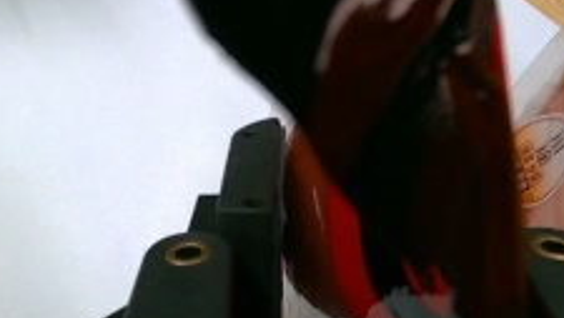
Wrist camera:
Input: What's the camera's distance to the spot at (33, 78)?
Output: 35.4 centimetres
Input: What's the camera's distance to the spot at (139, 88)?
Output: 35.5 centimetres
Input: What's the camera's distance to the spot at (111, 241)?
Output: 28.4 centimetres
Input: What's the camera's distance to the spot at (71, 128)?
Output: 33.0 centimetres
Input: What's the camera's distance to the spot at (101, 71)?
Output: 36.3 centimetres
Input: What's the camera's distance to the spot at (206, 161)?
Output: 32.1 centimetres
